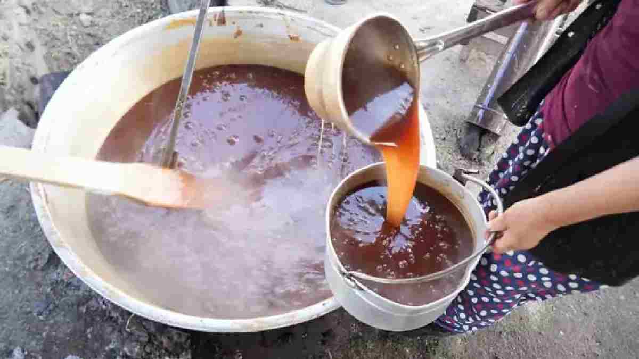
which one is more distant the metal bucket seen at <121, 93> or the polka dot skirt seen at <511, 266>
The metal bucket
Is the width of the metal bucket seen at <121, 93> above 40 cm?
Yep
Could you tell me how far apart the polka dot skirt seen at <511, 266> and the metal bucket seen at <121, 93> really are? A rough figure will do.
~99 cm
